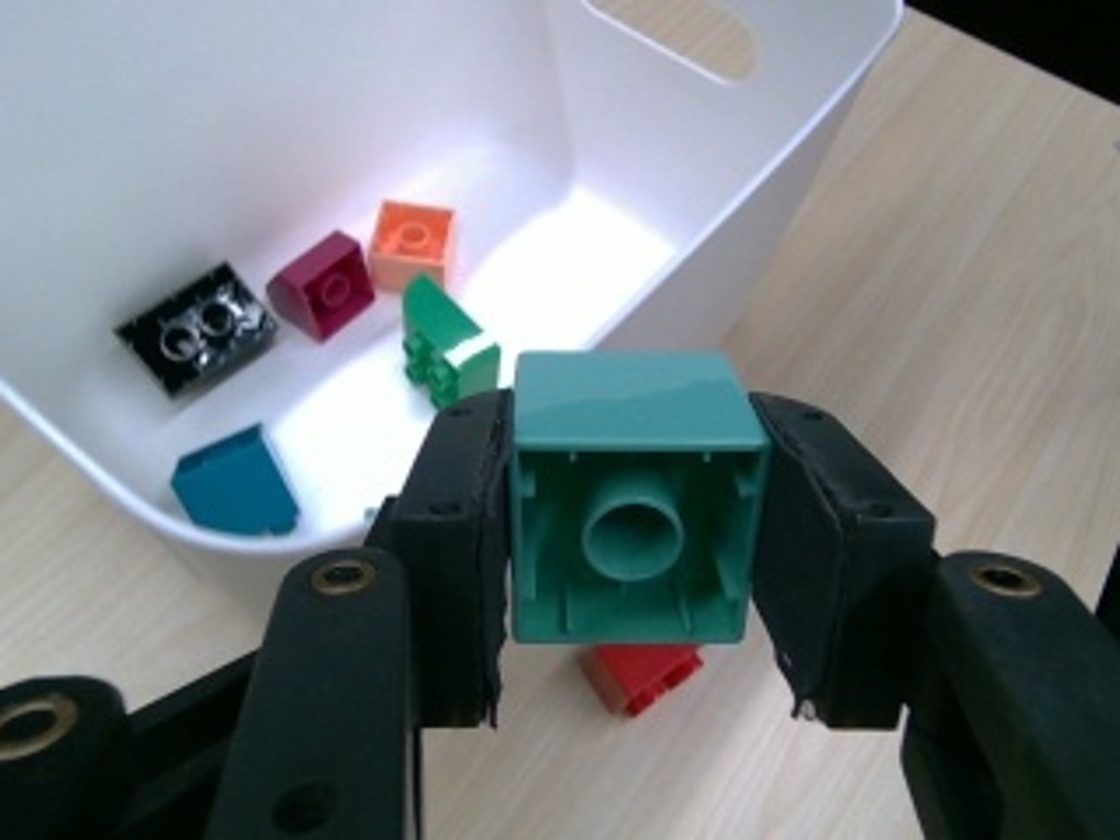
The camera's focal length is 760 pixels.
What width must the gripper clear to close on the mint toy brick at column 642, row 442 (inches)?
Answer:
1.1 in
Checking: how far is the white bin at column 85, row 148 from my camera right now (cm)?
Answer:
23.0 cm
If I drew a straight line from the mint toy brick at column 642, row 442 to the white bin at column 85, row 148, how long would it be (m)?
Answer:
0.232 m
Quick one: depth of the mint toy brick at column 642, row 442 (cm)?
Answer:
7.9 cm
